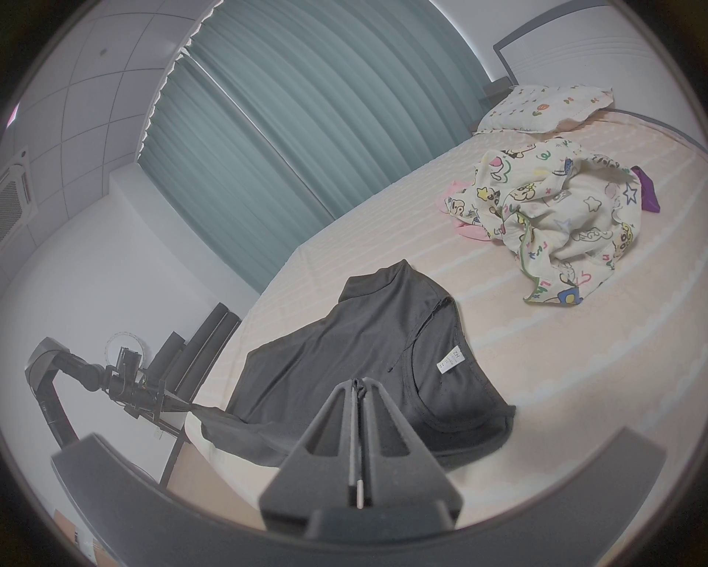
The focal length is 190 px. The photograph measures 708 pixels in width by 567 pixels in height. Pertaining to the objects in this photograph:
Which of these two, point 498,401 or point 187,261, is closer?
point 498,401

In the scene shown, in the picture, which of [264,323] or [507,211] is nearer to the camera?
[507,211]

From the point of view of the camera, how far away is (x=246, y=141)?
131.2cm

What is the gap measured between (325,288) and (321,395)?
1.121 ft

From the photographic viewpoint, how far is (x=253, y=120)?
118.6cm

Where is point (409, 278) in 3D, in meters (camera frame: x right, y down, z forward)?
(0.098, -0.008, 0.327)

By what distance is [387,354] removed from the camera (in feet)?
0.841

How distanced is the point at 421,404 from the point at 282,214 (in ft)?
6.354

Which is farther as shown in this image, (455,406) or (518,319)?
(518,319)

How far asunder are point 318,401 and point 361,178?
1557 mm

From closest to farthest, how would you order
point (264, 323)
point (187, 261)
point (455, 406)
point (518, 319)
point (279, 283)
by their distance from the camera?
point (455, 406) → point (518, 319) → point (264, 323) → point (279, 283) → point (187, 261)

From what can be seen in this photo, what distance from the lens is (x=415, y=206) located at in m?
0.604

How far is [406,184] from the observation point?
91.1cm

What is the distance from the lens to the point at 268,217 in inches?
71.30

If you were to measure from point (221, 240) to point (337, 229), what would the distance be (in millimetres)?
1841

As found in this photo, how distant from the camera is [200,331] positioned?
5.890 feet

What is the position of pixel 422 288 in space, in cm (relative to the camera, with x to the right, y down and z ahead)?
(11.2, 0.9, 30.3)

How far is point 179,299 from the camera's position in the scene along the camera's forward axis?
172.5 centimetres

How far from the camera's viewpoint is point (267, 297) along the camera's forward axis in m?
1.005

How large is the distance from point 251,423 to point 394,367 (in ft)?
1.079

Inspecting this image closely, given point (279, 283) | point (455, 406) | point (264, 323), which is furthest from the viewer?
point (279, 283)

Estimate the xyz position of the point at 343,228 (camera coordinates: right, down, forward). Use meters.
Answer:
(-0.057, -0.300, 1.023)

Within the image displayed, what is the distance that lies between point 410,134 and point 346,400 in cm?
163.6
